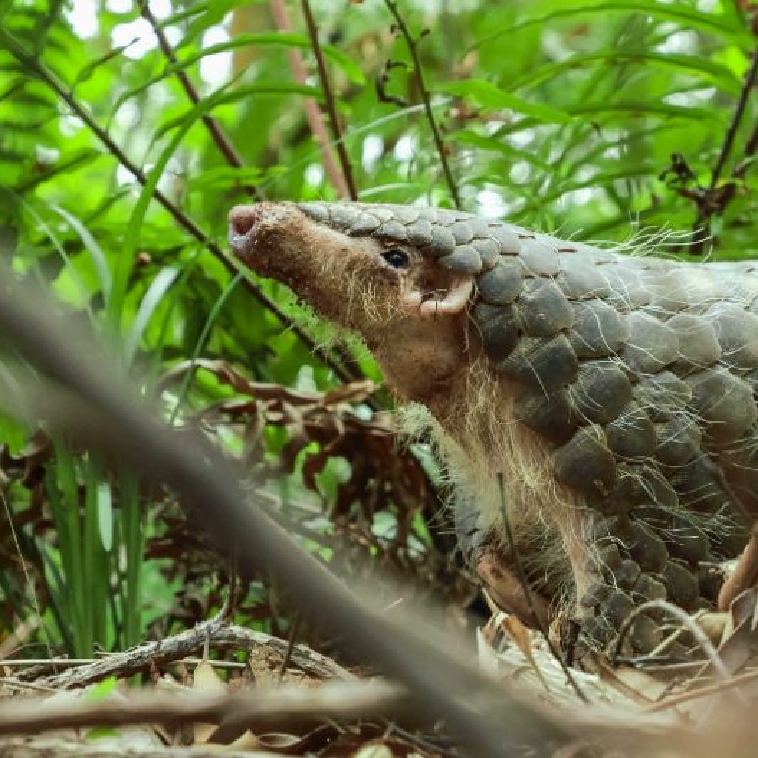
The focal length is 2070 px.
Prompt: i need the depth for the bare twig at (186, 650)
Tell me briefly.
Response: About 91.0 cm from the camera.

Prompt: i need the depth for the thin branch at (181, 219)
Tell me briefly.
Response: About 125.0 cm from the camera.

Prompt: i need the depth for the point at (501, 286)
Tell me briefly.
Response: About 96.2 cm from the camera.

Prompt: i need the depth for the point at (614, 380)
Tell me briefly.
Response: About 95.6 cm from the camera.

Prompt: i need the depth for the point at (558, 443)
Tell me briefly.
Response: About 96.2 cm from the camera.

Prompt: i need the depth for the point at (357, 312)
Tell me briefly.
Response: About 97.2 cm from the camera.

